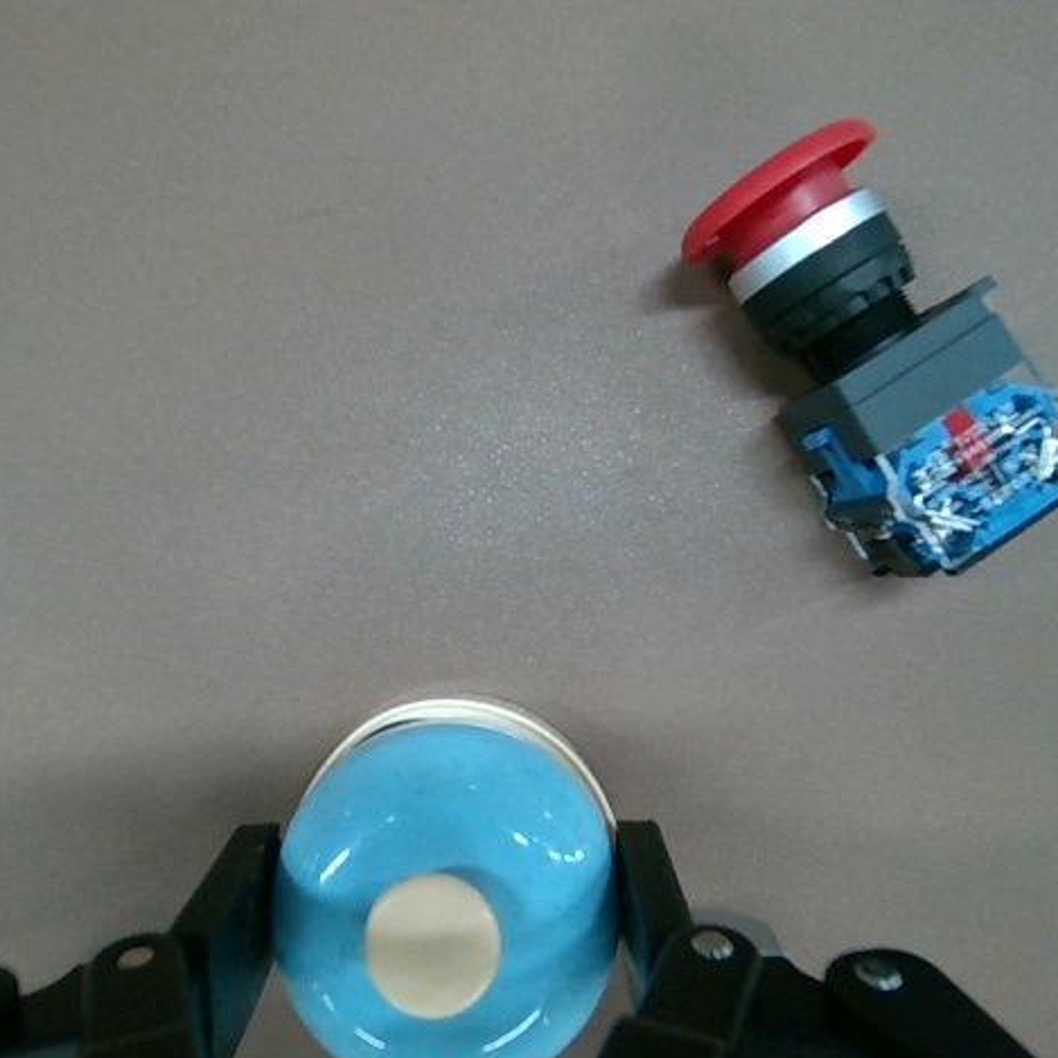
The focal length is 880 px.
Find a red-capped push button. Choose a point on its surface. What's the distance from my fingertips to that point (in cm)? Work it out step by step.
Where the fingertips would meet: pixel (445, 862), depth ≈ 16.4 cm
Red-capped push button: pixel (801, 179), depth ≈ 14.6 cm
Forward = object depth - fingertip depth = 14.6 - 16.4 = -1.8 cm
Right of the fingertips ≈ 6.1 cm
Down from the fingertips ≈ -12.1 cm
Straight-line distance = √(forward² + right² + down²) = √((-1.8)² + 6.1² + (-12.1)²) = 13.7 cm
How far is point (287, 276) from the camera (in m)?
0.174
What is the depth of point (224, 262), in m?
0.174
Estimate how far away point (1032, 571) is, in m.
0.175
